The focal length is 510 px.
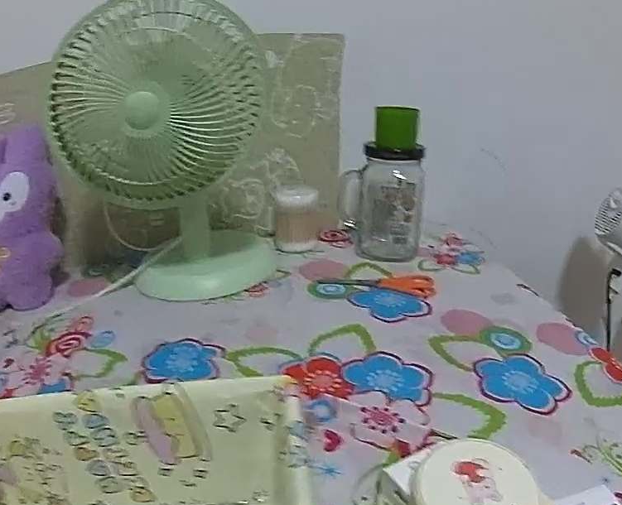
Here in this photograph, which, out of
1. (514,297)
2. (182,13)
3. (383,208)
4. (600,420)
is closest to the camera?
(600,420)

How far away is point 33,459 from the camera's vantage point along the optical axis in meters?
0.228

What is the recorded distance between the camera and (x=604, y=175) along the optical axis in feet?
2.678

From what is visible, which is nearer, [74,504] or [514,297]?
[74,504]

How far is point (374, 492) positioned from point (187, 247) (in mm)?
382

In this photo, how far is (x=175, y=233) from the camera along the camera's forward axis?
2.253 feet

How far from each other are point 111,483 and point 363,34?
2.018 ft

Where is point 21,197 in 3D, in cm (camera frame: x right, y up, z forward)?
(-33.6, 8.5, 53.2)

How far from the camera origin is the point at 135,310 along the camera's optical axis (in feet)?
1.720

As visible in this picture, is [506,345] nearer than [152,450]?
No

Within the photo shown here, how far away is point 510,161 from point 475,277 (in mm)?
291

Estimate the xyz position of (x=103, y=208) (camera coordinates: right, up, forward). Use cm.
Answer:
(-27.5, 7.2, 64.6)

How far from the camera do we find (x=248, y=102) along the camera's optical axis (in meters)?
0.444

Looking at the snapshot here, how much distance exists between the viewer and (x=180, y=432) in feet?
0.765

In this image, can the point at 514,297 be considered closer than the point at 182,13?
No

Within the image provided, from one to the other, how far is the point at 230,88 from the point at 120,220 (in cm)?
30.6

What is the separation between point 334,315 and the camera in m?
0.492

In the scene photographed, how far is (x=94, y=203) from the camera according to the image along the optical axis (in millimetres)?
639

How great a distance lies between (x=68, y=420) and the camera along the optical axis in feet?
0.739

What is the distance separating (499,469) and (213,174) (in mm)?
359

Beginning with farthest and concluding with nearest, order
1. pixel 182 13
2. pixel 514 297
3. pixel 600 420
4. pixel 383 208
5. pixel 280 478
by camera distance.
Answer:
pixel 383 208
pixel 514 297
pixel 182 13
pixel 600 420
pixel 280 478

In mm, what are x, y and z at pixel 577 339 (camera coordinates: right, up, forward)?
(261, -75, 447)

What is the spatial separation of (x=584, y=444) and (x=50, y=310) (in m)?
0.558
